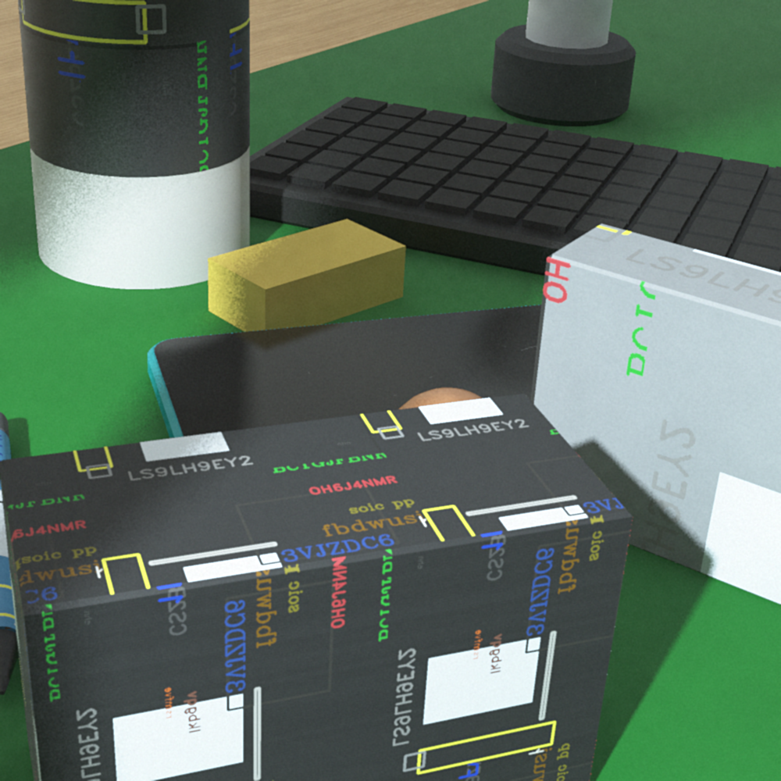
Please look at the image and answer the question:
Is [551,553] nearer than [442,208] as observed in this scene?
Yes

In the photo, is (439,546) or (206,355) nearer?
(439,546)

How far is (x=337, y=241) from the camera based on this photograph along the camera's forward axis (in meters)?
0.452

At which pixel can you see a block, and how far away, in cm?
(306,277), 42.5 cm

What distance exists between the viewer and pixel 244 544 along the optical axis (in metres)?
0.214

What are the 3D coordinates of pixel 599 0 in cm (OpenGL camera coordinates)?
(9.9, 18.4, -62.9)

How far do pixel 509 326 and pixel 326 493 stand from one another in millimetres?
206

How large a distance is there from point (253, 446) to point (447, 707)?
0.190 feet

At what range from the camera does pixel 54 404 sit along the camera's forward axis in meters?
0.383

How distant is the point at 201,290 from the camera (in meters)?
0.457

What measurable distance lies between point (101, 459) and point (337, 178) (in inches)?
11.88

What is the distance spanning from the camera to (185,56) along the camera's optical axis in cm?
42.3

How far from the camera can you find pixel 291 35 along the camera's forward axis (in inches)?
127.52

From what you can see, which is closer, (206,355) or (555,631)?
(555,631)

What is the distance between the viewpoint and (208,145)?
442 mm

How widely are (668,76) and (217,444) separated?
21.94 inches

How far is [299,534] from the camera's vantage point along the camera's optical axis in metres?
0.217

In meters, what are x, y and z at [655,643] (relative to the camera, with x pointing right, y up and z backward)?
(0.060, -0.057, -0.302)
